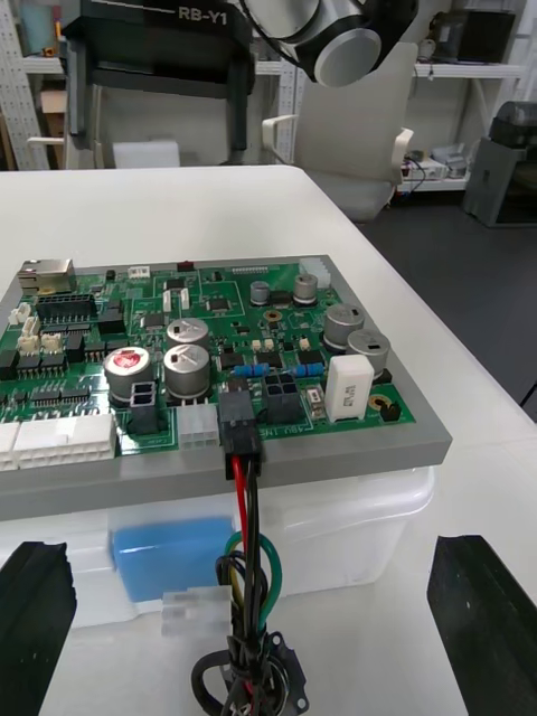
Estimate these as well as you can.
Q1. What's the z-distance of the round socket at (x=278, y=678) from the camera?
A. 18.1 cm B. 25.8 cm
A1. A

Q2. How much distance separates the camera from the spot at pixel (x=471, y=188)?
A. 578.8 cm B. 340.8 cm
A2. B

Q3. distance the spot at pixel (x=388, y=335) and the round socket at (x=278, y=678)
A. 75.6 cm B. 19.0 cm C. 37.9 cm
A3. C

